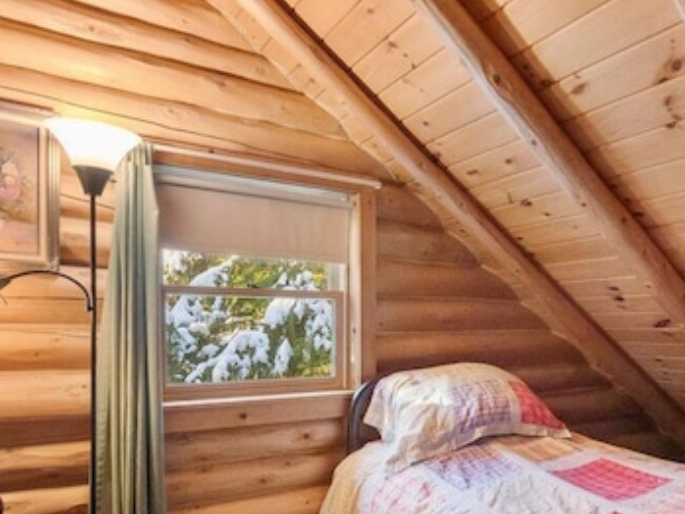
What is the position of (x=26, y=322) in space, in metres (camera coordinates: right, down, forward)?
(-1.09, 0.24, 2.14)

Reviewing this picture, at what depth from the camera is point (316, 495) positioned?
2.52 m

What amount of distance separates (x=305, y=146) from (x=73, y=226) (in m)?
0.98

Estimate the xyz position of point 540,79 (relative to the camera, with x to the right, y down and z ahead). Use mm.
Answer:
(670, -595, 1865)

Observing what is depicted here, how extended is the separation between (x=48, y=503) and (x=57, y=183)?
3.71 ft

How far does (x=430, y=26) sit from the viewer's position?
1814 millimetres

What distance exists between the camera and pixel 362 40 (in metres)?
2.16

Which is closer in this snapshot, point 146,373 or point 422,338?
point 146,373

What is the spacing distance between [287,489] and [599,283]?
172 centimetres

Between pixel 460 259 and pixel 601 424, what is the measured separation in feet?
4.80

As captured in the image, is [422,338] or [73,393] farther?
[422,338]

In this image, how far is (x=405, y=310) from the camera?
2.81 m

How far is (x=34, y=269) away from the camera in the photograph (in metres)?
2.07

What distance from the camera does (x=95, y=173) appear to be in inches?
72.9

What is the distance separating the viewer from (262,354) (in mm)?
2646

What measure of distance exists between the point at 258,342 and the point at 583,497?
155cm

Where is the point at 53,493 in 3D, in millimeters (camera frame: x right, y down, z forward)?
(-1000, 838, 2103)

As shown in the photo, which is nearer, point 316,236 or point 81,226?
point 81,226

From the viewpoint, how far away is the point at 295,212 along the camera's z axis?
266 cm

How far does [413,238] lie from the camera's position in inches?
113

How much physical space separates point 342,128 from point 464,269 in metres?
0.97
